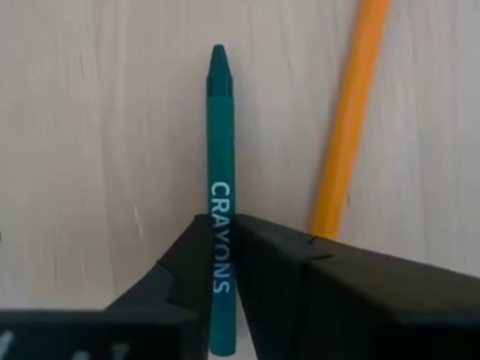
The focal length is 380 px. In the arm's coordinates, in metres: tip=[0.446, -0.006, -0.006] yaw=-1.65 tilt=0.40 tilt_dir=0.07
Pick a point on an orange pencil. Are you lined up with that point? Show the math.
Orange pencil: at (338, 186)
Where the gripper would land: (225, 236)
Gap right in the picture ~ 0.031 m
Gap up in the picture ~ 0.014 m
Picture right, in the arm's axes = (cos(yaw), sin(yaw)) = (cos(-1.65), sin(-1.65)) = (-0.079, -0.997)
Picture up, in the arm's axes = (-sin(yaw), cos(yaw)) = (0.997, -0.079)
Move = gap right * picture right + gap up * picture up = 0.031 * (-0.079, -0.997) + 0.014 * (0.997, -0.079) = (0.012, -0.032) m
New position = tip + move = (0.446, -0.006) + (0.012, -0.032) = (0.458, -0.038) m
Distance to move = sqrt(0.012**2 + (-0.032)**2) = 0.034 m
Lined up (within 0.02 m)? 0.034 >= 0.02, so no
